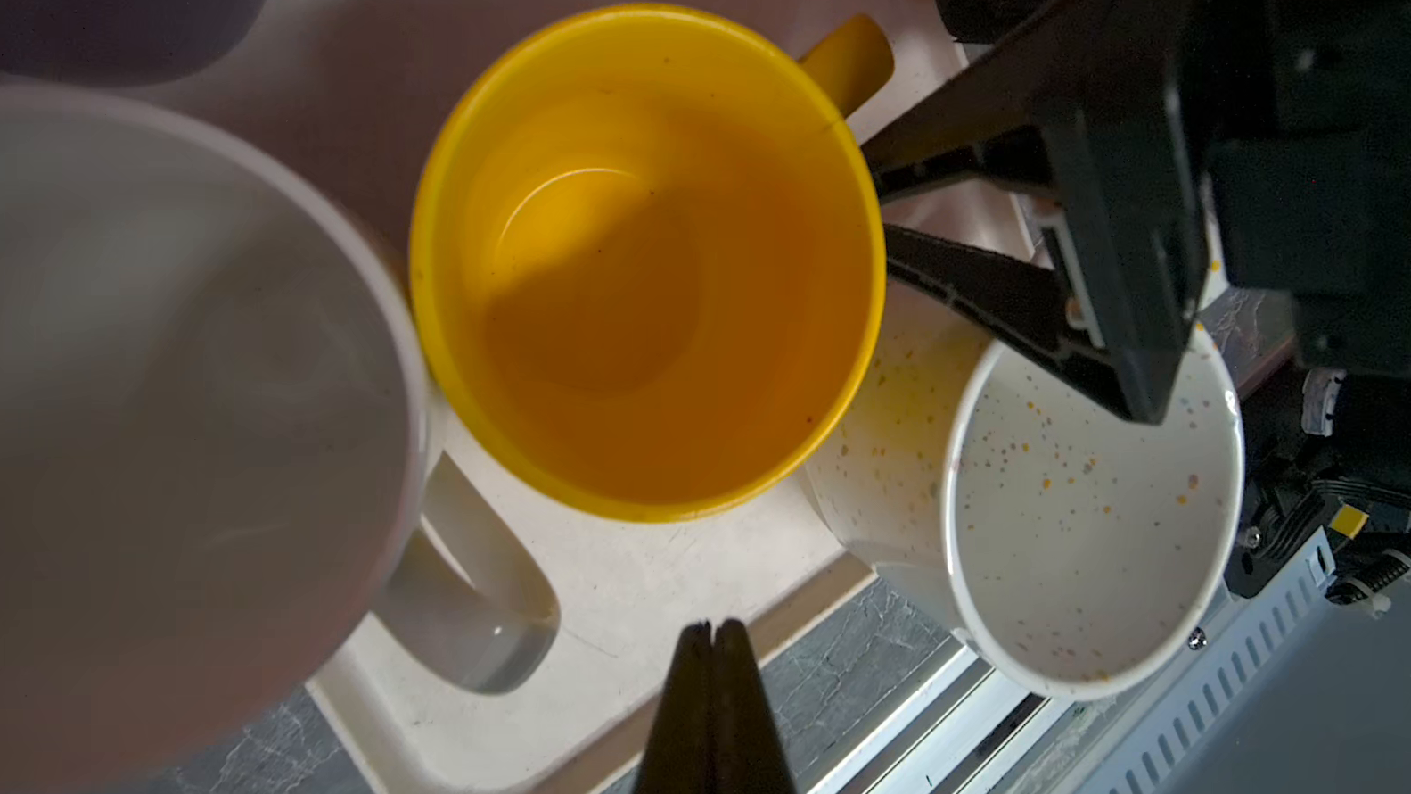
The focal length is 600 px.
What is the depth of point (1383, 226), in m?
0.075
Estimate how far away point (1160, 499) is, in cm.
16.2
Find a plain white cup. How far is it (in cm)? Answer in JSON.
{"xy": [55, 645], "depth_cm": 9.1}
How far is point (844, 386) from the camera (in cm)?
10.9
